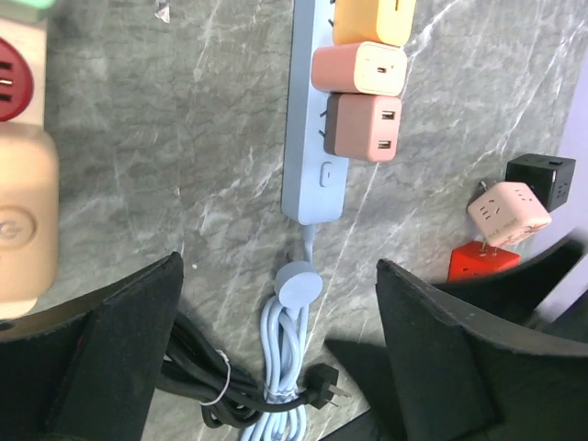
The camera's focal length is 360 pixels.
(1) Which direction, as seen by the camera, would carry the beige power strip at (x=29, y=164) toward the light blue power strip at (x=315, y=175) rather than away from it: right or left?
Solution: right
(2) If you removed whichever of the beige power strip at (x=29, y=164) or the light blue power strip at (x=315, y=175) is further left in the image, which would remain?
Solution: the light blue power strip
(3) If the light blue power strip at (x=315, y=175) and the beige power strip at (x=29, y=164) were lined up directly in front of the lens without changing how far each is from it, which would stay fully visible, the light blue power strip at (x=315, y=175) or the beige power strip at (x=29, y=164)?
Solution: the beige power strip
